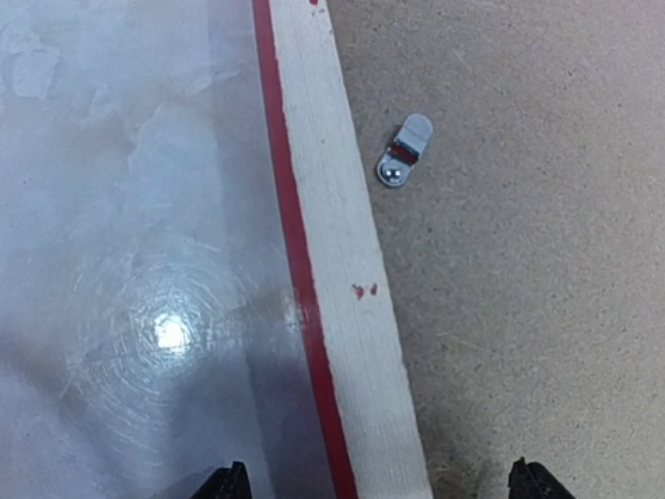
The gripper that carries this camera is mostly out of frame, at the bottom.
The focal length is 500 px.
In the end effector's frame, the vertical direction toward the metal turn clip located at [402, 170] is up.
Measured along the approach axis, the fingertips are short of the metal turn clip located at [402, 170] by 54 millimetres.
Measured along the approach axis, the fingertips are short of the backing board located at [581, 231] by 60 millimetres.
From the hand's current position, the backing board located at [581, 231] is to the right.
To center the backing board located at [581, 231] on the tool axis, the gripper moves 59 millimetres right and 32 millimetres up.
